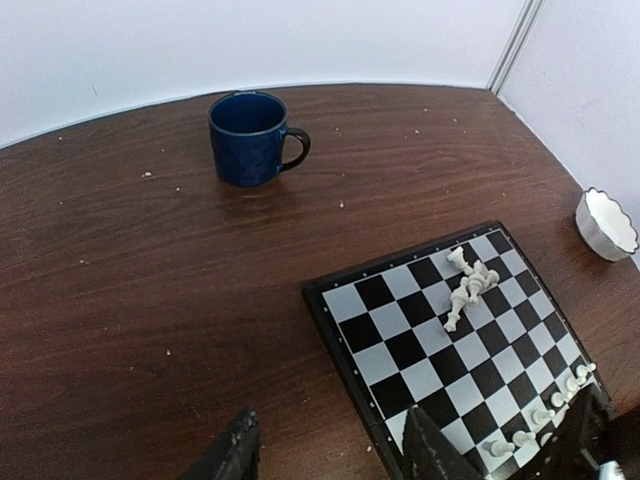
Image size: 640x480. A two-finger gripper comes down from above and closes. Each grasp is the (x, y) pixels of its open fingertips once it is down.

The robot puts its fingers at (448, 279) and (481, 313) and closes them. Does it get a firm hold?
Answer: Yes

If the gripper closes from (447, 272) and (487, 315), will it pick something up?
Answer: Yes

